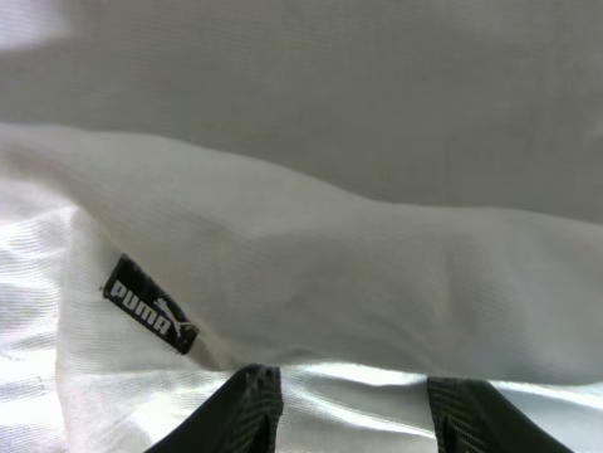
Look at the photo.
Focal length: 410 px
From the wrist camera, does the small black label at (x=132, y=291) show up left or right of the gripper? left
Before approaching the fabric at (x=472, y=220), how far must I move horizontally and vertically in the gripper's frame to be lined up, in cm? 2.7 cm to the right; 3.5 cm up
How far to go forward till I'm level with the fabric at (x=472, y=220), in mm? about 9 mm
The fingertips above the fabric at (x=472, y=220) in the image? no
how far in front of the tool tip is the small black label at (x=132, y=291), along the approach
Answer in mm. about 11 mm
